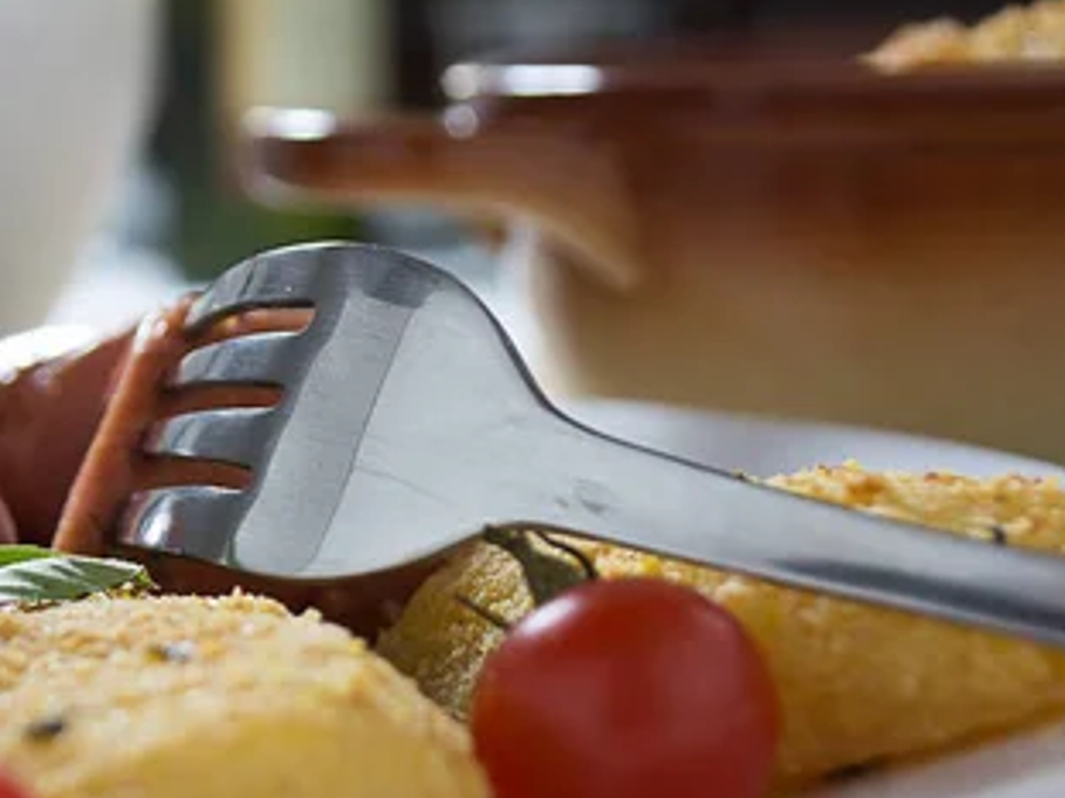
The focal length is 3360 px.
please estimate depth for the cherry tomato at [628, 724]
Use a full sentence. The cherry tomato at [628, 724] lies at roughly 297 millimeters from the camera.
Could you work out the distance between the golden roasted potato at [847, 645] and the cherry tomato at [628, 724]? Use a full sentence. A straight line from the golden roasted potato at [847, 645] to the cherry tomato at [628, 724] would be 28 millimeters long.
